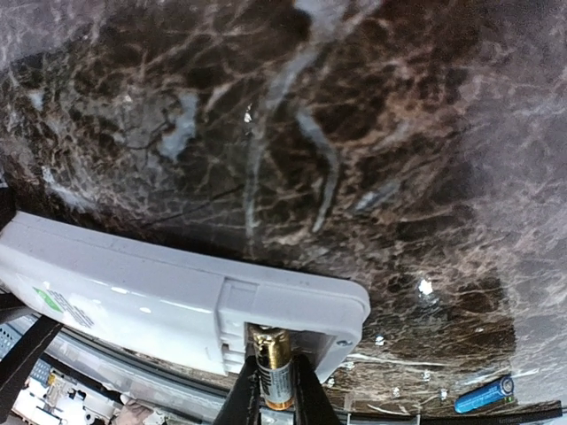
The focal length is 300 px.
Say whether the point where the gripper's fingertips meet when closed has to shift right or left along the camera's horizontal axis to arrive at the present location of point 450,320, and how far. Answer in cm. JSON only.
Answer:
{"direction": "right", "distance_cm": 5.2}

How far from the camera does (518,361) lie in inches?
3.67

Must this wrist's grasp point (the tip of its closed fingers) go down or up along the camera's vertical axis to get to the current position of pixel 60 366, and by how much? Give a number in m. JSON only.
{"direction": "down", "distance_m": 0.348}

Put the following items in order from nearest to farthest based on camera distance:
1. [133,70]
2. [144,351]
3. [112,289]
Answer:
[133,70], [112,289], [144,351]

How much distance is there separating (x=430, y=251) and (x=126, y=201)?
2.76 inches

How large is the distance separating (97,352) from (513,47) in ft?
1.066

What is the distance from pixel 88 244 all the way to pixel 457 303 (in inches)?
3.91

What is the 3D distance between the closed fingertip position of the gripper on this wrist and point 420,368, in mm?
63

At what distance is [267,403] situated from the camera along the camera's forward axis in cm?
9.0

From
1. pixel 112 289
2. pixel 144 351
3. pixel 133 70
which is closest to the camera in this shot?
pixel 133 70

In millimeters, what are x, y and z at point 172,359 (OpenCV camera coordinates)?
(-35, 50, 92)

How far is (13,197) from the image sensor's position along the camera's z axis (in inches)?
3.13

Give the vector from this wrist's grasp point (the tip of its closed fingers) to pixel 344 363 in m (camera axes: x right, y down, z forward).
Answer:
(0.028, 0.009, 0.018)

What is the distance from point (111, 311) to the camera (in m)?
0.072

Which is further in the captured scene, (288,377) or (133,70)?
(288,377)

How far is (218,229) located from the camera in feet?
0.219

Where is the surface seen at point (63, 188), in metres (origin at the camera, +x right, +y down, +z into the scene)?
(-0.058, -0.007, 0.070)

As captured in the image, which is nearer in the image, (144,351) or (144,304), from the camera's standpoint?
(144,304)

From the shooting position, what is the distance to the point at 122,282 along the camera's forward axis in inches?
2.49

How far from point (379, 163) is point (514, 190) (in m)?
0.027

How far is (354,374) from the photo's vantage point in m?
0.120

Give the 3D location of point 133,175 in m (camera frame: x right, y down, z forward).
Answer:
(-0.031, -0.008, 0.060)

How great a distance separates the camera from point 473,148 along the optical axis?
0.133 feet

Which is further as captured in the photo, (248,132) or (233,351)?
(233,351)

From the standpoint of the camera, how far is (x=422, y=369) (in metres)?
0.107

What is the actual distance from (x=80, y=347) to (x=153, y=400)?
315 millimetres

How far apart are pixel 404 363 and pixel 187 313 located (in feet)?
0.294
